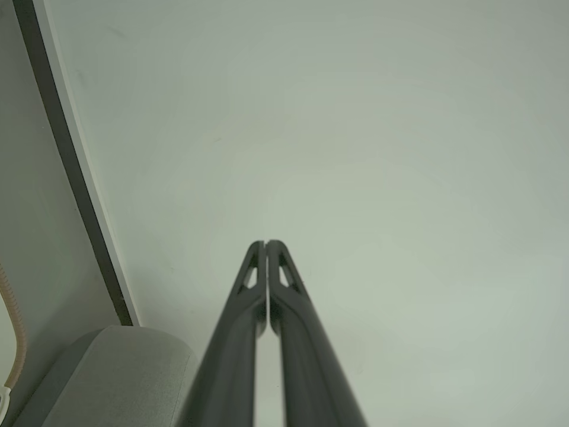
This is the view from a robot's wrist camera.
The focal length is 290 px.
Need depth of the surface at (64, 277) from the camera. 658mm
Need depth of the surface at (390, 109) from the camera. 627mm
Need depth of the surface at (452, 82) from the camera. 604mm
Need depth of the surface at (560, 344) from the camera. 998mm
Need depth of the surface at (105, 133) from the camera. 627mm
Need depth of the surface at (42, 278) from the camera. 584mm
